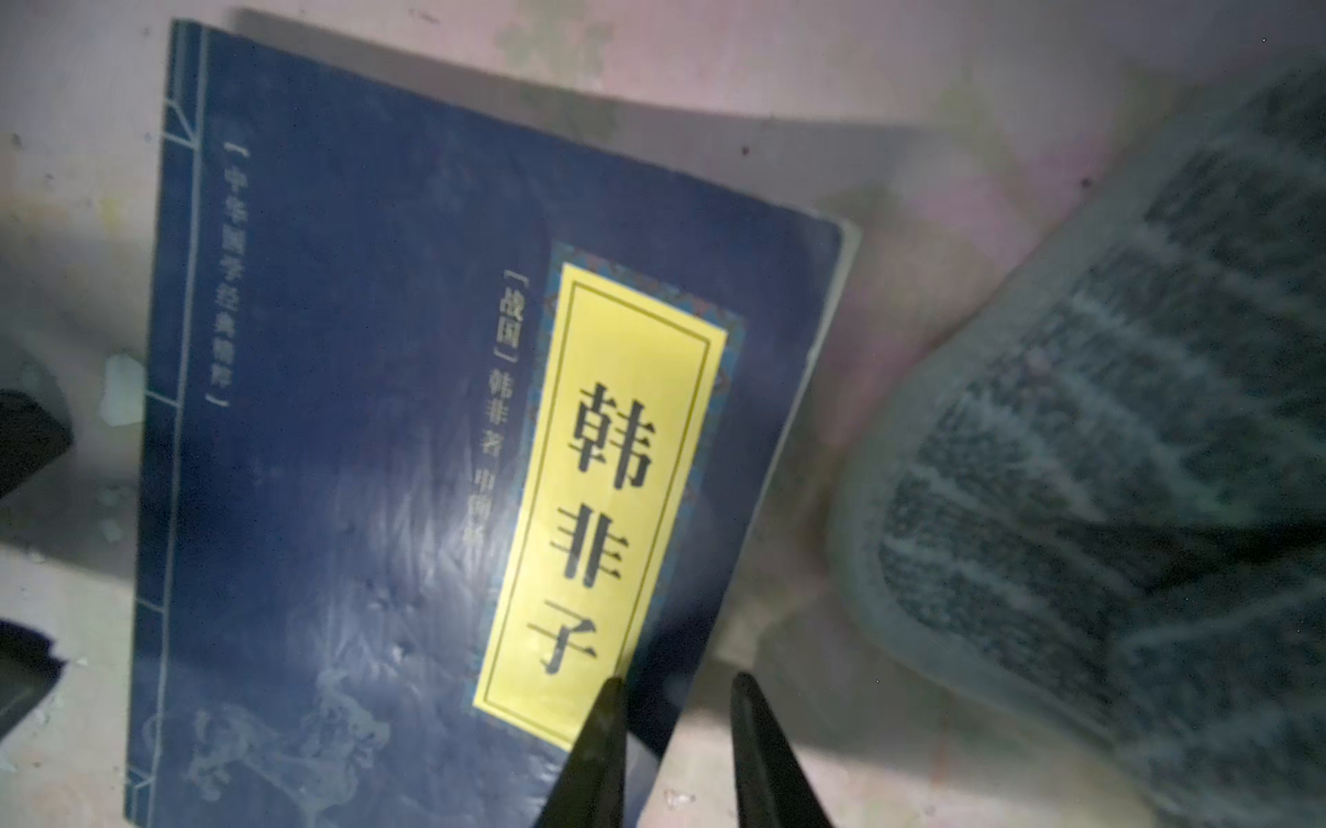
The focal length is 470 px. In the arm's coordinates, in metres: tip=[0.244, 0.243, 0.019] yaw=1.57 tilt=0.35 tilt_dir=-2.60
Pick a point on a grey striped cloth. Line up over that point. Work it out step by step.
Grey striped cloth: at (1111, 430)
Going straight down, the gripper lands at: (664, 686)
Error right in the image ≈ 0.073 m
Error up in the image ≈ 0.052 m
Image right, in the arm's axes = (cos(yaw), sin(yaw)) = (cos(1.57), sin(1.57)) = (0.001, 1.000)
Image up, in the arm's axes = (-sin(yaw), cos(yaw)) = (-1.000, 0.001)
Move = error right × image right + error up × image up = 0.073 × (0.001, 1.000) + 0.052 × (-1.000, 0.001) = (-0.052, 0.073) m
Target = tip + move = (0.244, 0.243) + (-0.052, 0.073) = (0.192, 0.316) m
Length of the move = √((-0.052)² + 0.073²) = 0.090 m
Lined up to begin with (within 0.02 m)? 0.090 ≥ 0.02, so no
